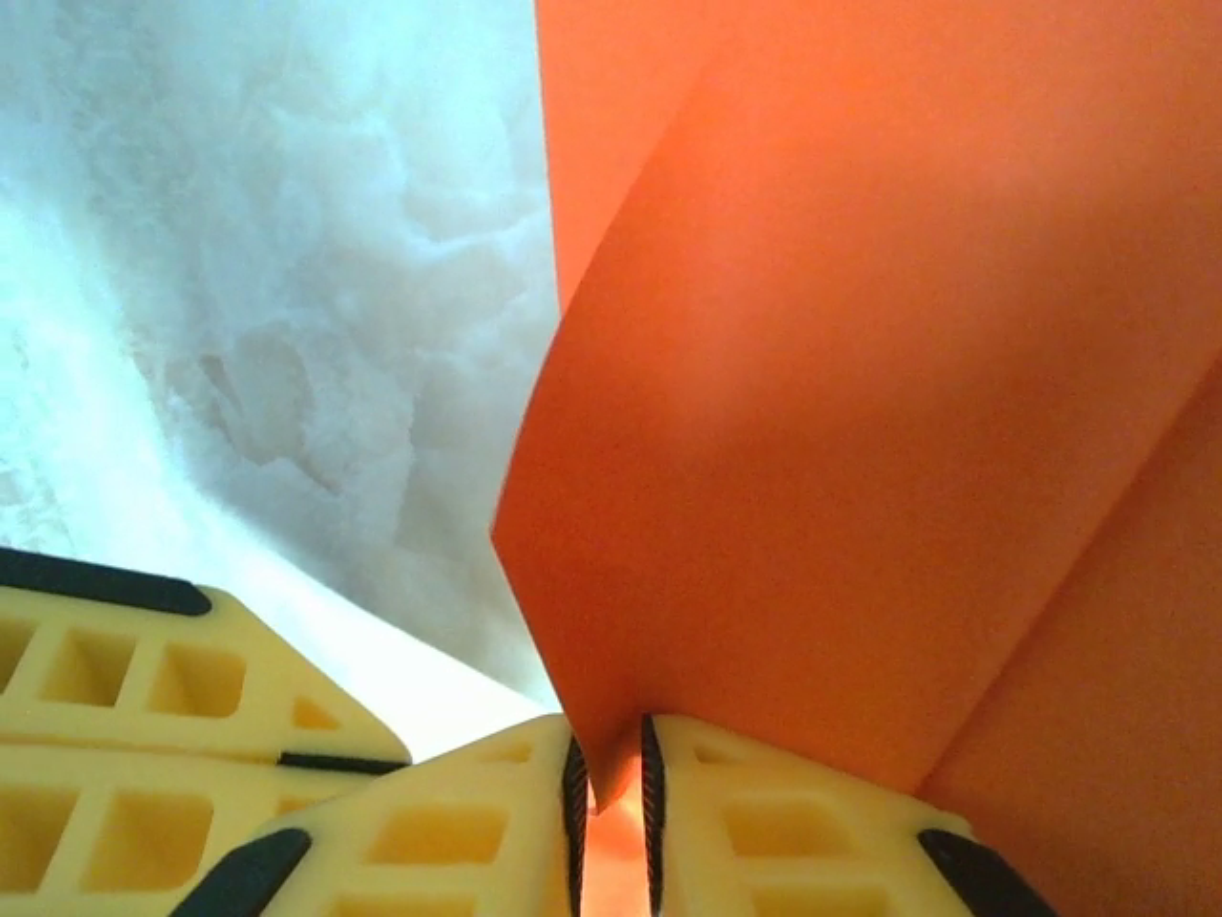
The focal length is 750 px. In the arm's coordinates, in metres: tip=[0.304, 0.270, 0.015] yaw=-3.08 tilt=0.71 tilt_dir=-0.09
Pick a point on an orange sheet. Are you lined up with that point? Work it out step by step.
Orange sheet: at (892, 323)
Going straight down, the gripper lands at: (616, 750)
Gap right in the picture: about 0.026 m
Gap up in the picture: about 0.055 m
Picture right, in the arm's axes = (cos(yaw), sin(yaw)) = (cos(-3.08), sin(-3.08)) = (-0.998, -0.062)
Picture up, in the arm's axes = (-sin(yaw), cos(yaw)) = (0.062, -0.998)
Move = gap right * picture right + gap up * picture up = 0.026 * (-0.998, -0.062) + 0.055 * (0.062, -0.998) = (-0.023, -0.057) m
Goal = tip + move = (0.304, 0.270) + (-0.023, -0.057) = (0.281, 0.213) m
Length of the move = sqrt((-0.023)^2 + (-0.057)^2) = 0.061 m
Lined up (within 0.02 m)? 0.061 >= 0.02, so no
